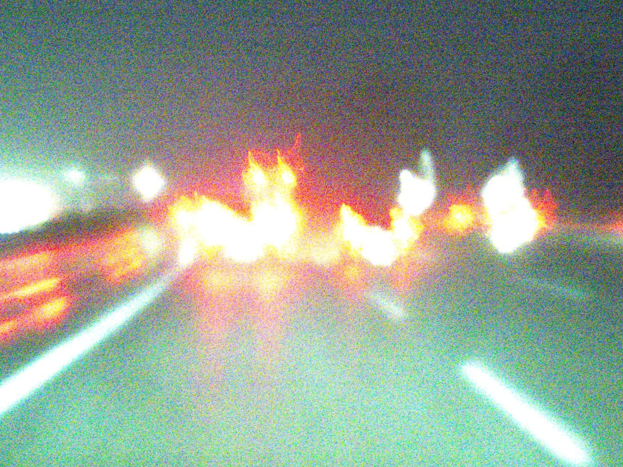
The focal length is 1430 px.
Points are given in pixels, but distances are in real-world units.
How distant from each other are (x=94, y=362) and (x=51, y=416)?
4111 millimetres

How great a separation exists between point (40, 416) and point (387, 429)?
252 centimetres

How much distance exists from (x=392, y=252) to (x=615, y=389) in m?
25.4

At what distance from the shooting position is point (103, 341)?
16145mm

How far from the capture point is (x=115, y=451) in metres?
8.83

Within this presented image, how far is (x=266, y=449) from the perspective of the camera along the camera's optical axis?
8797 mm

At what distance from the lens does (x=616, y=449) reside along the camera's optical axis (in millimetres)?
8851

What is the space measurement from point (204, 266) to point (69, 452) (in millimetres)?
23943

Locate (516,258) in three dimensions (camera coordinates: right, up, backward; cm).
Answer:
(1010, -122, -7027)

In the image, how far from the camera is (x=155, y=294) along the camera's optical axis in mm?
23443

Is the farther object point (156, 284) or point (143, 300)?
point (156, 284)

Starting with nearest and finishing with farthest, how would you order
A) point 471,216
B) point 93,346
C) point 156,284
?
point 93,346 → point 156,284 → point 471,216

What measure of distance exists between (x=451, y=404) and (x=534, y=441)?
56.1 inches

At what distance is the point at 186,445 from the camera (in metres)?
8.88

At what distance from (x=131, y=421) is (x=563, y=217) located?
202 ft

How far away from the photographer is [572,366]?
44.9 ft

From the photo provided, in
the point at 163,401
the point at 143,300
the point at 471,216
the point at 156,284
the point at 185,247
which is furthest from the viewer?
the point at 471,216

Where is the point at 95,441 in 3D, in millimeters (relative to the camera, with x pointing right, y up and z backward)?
(-1369, -1305, -9036)

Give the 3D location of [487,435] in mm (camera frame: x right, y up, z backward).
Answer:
(1175, -1335, -9522)

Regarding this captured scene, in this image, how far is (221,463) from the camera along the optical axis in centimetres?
840

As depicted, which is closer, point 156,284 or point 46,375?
point 46,375

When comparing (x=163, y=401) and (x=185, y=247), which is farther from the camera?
(x=185, y=247)

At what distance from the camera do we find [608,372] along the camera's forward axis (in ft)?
42.4
